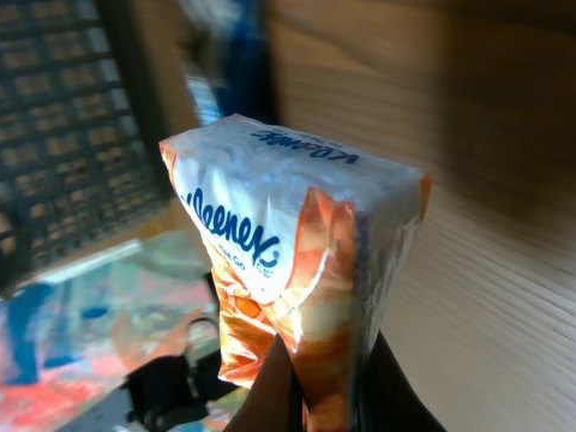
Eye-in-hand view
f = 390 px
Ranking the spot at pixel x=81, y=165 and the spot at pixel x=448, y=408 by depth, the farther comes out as the spot at pixel x=81, y=165.
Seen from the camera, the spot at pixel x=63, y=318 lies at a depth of 43.1 inches.
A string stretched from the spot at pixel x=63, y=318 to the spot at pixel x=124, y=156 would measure 29.4 inches.
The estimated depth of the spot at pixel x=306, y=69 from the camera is 6.5 inches.
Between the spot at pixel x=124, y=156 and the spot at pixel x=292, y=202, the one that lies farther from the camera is the spot at pixel x=124, y=156.
